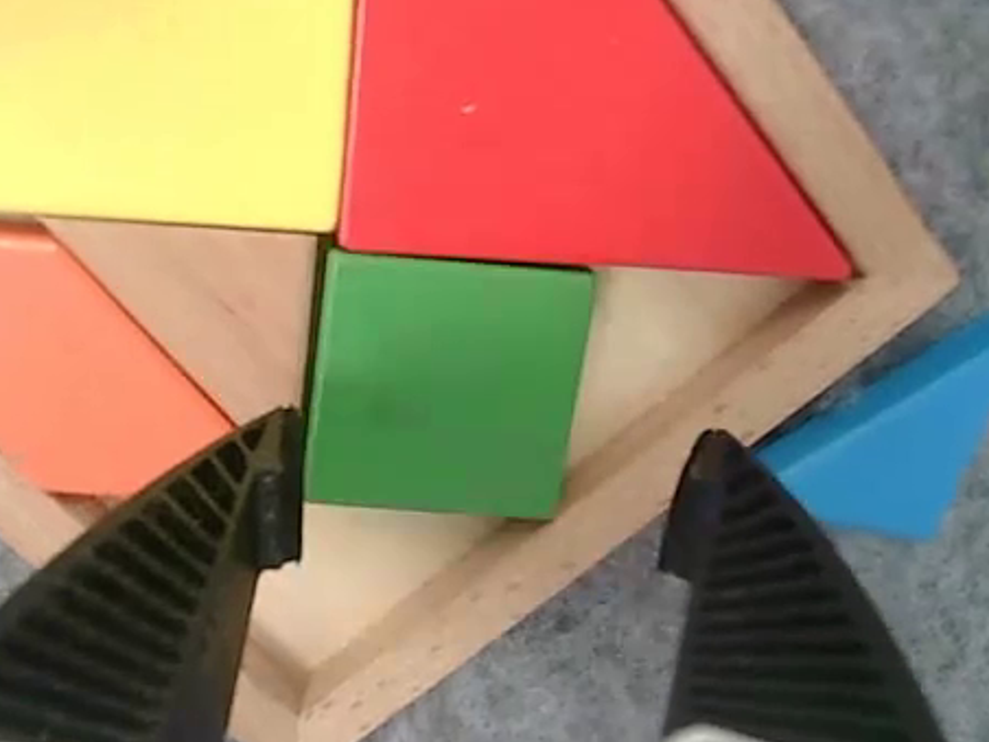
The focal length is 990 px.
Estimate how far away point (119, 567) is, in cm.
9.4
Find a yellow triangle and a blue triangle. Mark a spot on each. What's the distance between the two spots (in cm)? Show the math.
Yellow triangle: pixel (145, 27), depth ≈ 11.7 cm
Blue triangle: pixel (898, 432), depth ≈ 13.9 cm
Gap across the image ≈ 11.3 cm
Depth gap = 13.9 − 11.7 = 2.2 cm
Straight-line distance = √(gap across the image² + depth gap²) = √(11.3² + 2.2²) = 11.5 cm
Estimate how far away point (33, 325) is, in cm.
12.7
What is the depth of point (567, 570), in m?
0.144
